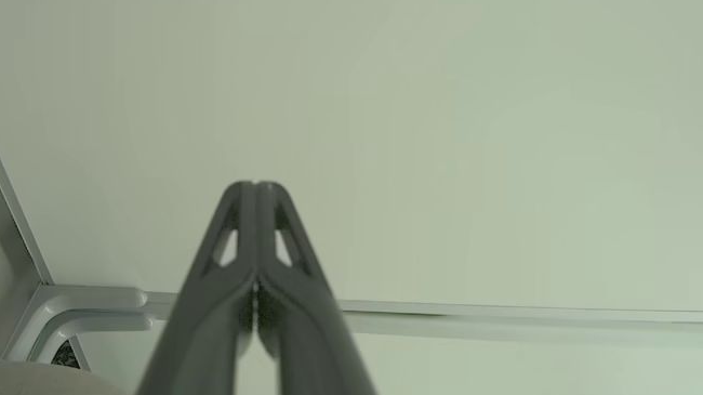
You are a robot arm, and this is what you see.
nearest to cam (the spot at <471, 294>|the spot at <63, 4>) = the spot at <63, 4>
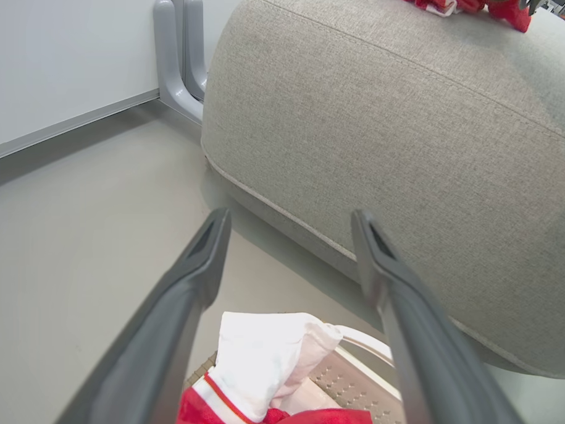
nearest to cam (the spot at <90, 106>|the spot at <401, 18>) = the spot at <401, 18>
